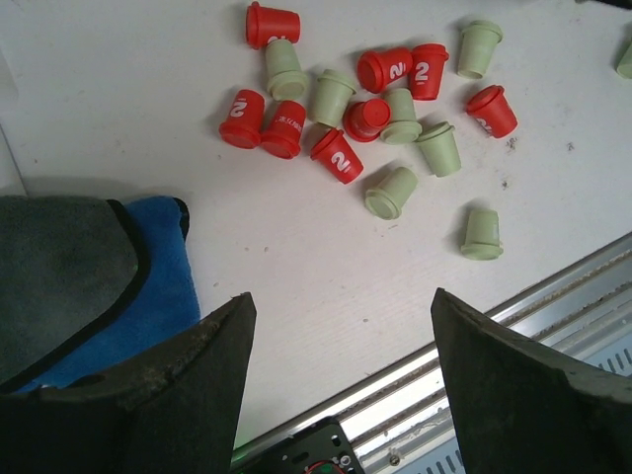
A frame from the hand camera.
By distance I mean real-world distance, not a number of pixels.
Give me the direct distance from the point at (403, 383) to the point at (578, 20). Roughly is fine. Reply in plain English.

Approximately 41cm.

The point at (578, 20) closer than the point at (471, 360)? (Y/N)

N.

distance from camera to the point at (328, 245)? Roughly is fine. Reply in plain English.

About 36cm from the camera.

What's the camera's distance to the point at (68, 221)? Roughly is fine. Reply in plain English.

Around 29cm.

Okay, how far behind the point at (145, 454) does the point at (82, 94) sit? Roughly is fine. Reply in plain English.

Close to 26cm.

How far away does the point at (403, 383) sit from the point where this was shot? Roughly is fine. Reply in plain English.

Somewhere near 37cm.

